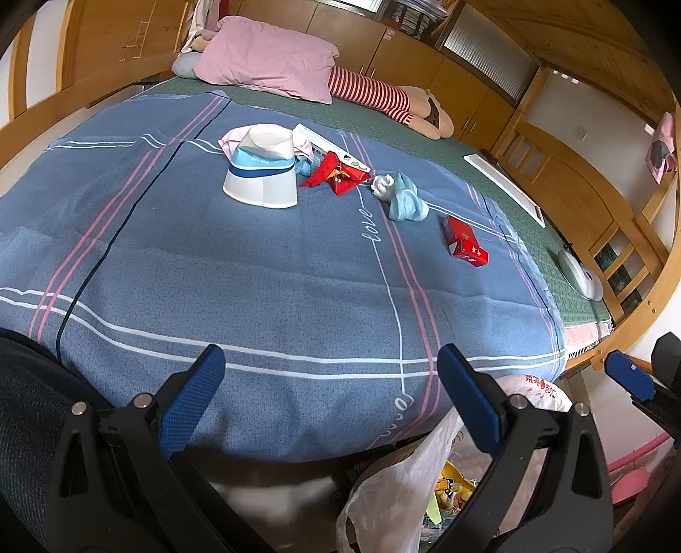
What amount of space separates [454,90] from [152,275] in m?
1.76

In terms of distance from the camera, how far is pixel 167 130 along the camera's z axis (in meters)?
0.34

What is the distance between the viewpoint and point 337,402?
0.619ft

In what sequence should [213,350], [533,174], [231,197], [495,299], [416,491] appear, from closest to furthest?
[213,350] → [416,491] → [231,197] → [495,299] → [533,174]

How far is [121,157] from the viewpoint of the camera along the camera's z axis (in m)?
0.26

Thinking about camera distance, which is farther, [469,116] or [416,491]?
[469,116]

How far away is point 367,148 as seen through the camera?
1.793ft

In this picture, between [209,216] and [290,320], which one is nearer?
[290,320]

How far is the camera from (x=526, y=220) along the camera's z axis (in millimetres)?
806

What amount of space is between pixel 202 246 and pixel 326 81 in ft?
2.96

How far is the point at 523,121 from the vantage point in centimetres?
120.6

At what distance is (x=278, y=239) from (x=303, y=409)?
0.17m

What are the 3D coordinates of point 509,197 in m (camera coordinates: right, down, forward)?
(0.777, -0.331, 0.906)

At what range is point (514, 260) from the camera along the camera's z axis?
1.536 ft

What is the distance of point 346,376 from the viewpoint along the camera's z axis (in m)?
0.20

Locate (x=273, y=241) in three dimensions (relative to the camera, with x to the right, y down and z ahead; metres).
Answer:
(-0.057, -0.033, 0.262)

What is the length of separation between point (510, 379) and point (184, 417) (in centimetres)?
24.6

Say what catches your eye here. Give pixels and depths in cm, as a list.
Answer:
- white tissue wad (381, 183): 37.7 cm
- white plastic trash bag (400, 480): 12.6 cm
- pink pillow (268, 60): 64.8 cm
- striped plush doll (383, 97): 93.5 cm
- blue face mask (406, 199): 34.7 cm
- red wrapper (336, 172): 32.6 cm
